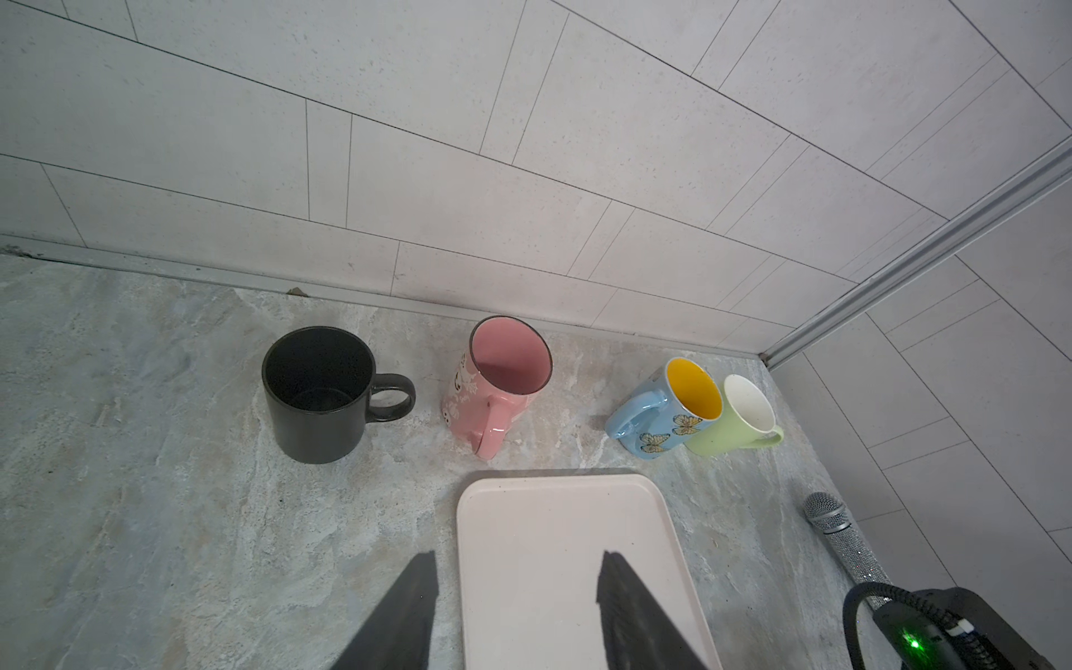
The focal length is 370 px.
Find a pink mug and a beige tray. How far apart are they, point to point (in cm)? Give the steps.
Pink mug: at (504, 371), depth ≈ 41.9 cm
Beige tray: at (537, 526), depth ≈ 39.2 cm
Gap across the image ≈ 15.5 cm
Depth gap = 41.9 - 39.2 = 2.7 cm
Straight-line distance = √(gap across the image² + depth gap²) = √(15.5² + 2.7²) = 15.7 cm
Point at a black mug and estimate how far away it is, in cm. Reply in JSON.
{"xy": [321, 380], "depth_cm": 36.5}
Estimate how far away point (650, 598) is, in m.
0.076
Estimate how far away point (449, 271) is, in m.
0.506
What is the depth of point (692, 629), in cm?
40.0
